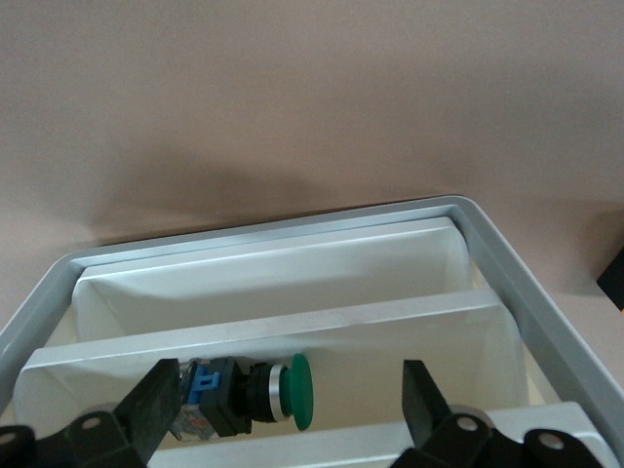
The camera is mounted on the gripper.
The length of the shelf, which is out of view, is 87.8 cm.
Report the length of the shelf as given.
The shelf is 87.8 cm long.
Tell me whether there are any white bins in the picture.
Yes, there are white bins.
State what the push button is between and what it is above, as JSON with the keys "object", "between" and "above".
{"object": "push button", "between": "gripper fingers", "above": "white bins"}
Along the approach direction, how far must the gripper still advance to reach the green-capped switch located at column 255, row 394?
Roughly 2.6 cm.
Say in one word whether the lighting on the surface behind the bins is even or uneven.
Uneven
What advance is still needed to bring the fingertips level with the drawer located at column 292, row 327?
Roughly 3.2 cm.
